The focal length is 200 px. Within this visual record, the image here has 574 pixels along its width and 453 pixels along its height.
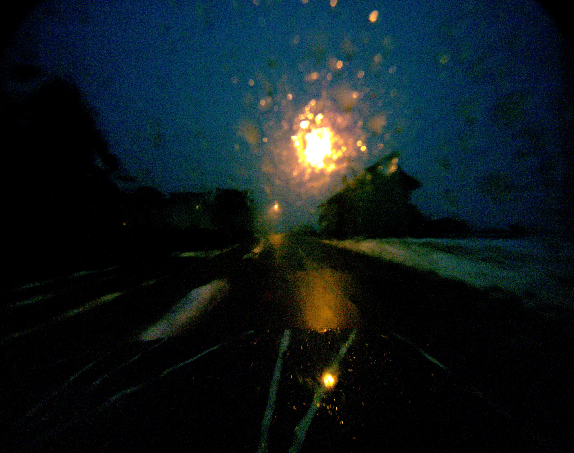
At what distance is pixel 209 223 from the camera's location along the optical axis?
128ft

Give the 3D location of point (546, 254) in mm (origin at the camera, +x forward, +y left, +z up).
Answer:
(7775, -9965, -1001)

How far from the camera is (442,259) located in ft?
26.1

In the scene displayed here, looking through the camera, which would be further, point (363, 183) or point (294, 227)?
point (294, 227)

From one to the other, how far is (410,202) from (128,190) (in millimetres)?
41178

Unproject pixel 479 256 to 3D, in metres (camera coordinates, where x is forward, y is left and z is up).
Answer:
(7.54, -7.17, -1.03)

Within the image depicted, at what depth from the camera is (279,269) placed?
7968 millimetres

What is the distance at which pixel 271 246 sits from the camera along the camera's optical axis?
57.7ft

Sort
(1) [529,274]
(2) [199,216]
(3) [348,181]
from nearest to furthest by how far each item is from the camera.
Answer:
(1) [529,274], (2) [199,216], (3) [348,181]

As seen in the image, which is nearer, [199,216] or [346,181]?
[199,216]

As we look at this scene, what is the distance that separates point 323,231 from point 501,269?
31.5 metres

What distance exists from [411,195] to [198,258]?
29002 millimetres

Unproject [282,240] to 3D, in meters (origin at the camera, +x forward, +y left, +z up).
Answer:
(27.07, 0.75, -1.54)

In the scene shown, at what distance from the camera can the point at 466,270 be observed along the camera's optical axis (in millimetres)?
6449

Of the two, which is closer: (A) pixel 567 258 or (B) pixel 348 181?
(A) pixel 567 258

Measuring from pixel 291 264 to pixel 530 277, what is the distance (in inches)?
284

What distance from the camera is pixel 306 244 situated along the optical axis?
65.0 ft

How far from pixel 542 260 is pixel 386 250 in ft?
18.5

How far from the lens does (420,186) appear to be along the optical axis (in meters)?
27.4

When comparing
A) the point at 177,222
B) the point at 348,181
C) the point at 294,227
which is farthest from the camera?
the point at 294,227

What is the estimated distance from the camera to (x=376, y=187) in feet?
92.0

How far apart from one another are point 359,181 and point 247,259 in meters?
22.2

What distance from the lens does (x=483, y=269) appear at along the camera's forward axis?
6.22 metres
